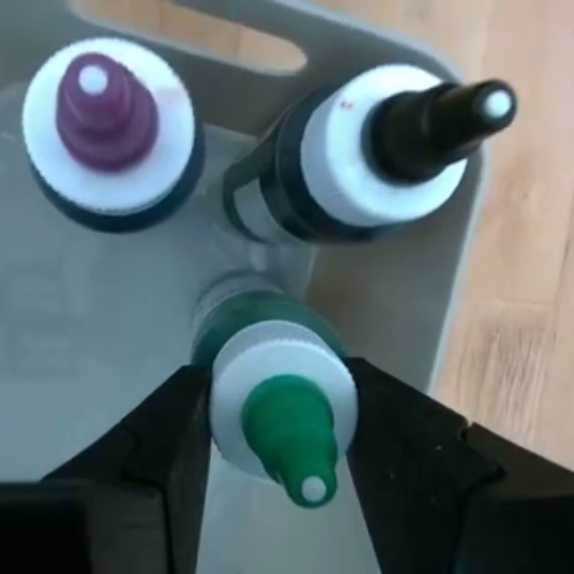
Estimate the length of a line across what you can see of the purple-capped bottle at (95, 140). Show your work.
Actual size ≈ 2.7 cm
Edge pixels: (30, 162), (192, 108)
Apparent size = √((192 − 30)² + (162 − 108)²) = 171 px
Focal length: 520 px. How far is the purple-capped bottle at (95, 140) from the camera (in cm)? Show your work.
Distance from the camera = focal length × actual size ÷ apparent size = 520 × 2.7 ÷ 171 = 8.2 cm
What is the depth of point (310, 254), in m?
0.182
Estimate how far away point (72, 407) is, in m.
0.176
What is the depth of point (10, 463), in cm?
17.4
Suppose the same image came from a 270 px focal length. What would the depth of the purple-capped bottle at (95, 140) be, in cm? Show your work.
Distance from the camera = focal length × actual size ÷ apparent size = 270 × 2.7 ÷ 171 = 4.3 cm
